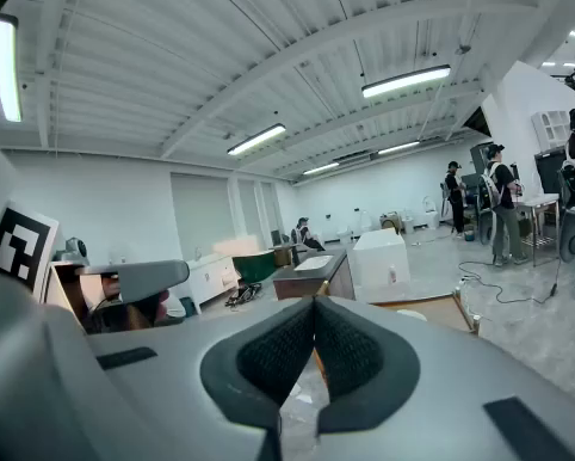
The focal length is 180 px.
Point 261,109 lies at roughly 7.7 ft from the camera.
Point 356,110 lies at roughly 8.8 ft from the camera.
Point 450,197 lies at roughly 9.5 ft from the camera.
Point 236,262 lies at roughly 12.8 ft from the camera.
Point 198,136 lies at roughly 9.0 ft from the camera.
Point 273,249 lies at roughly 15.1 ft from the camera.
